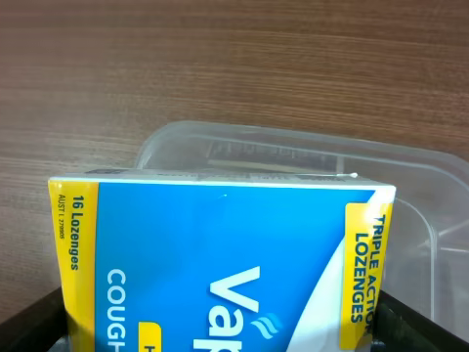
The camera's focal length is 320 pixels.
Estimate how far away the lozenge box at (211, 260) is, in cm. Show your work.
Physical size ~ 7.5 cm
Endpoints: (59, 260), (383, 260)
Size in pixels = 383 - 59 = 324 px
Distance = focal length * physical size / size in pixels = 320 * 7.5 / 324 = 7.4 cm
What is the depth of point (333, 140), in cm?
22.8
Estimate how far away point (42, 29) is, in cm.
31.7
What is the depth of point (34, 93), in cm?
28.8
